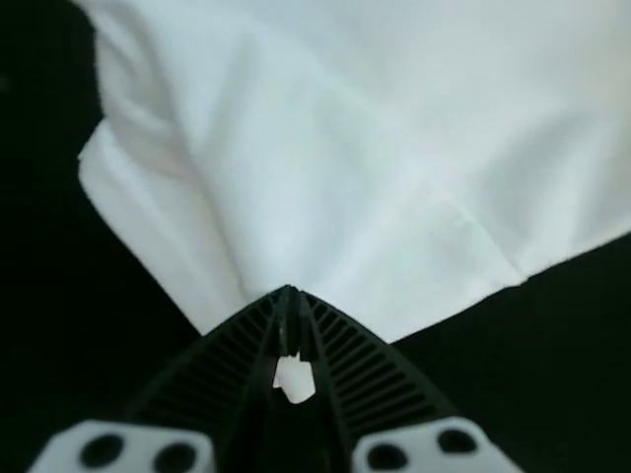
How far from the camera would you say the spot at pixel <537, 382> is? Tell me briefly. Close to 177 mm.
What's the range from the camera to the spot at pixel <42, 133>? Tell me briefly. Roughly 147 mm from the viewpoint.
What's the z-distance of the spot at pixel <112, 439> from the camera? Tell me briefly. Somewhere near 75 mm.
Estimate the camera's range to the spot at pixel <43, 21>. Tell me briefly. 134 mm, roughly.
